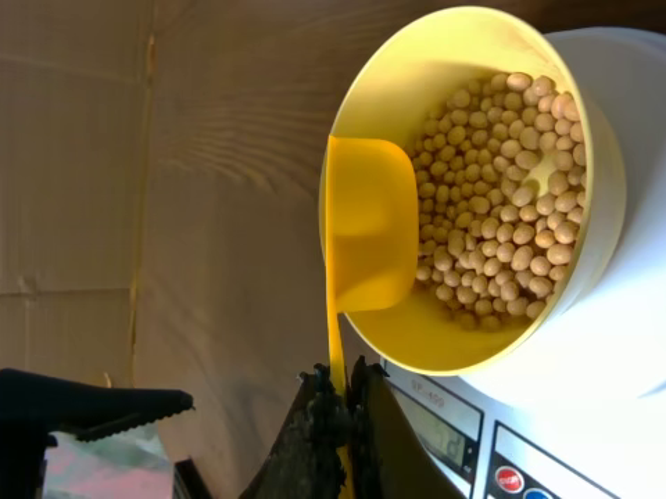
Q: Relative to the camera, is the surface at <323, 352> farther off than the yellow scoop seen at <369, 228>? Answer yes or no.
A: Yes.
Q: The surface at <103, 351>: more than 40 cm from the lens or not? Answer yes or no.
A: Yes.
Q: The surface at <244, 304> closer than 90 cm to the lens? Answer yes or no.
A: Yes.
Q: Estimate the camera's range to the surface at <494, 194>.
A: In this image, the depth of the surface at <494, 194> is roughly 16 cm.
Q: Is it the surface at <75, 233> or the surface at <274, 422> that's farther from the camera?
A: Out of the surface at <75, 233> and the surface at <274, 422>, the one further from the camera is the surface at <75, 233>.
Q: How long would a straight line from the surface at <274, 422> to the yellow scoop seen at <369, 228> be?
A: Straight-line distance, the surface at <274, 422> to the yellow scoop seen at <369, 228>: 32 cm.
